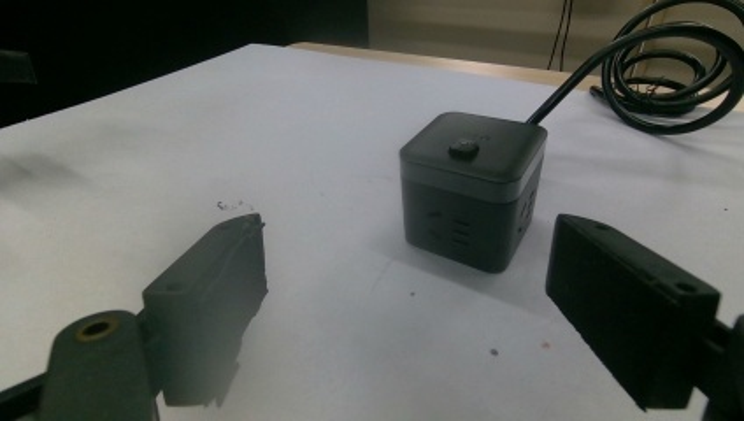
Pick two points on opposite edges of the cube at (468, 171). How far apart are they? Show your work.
Physical size ~ 7.8 cm
Edge pixels: (453, 259), (478, 116)
Size in the image = sqrt((478 - 453)**2 + (259 - 116)**2) = 145 px
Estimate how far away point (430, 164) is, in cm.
17.6
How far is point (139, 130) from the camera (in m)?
0.391
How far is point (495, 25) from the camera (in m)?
1.394
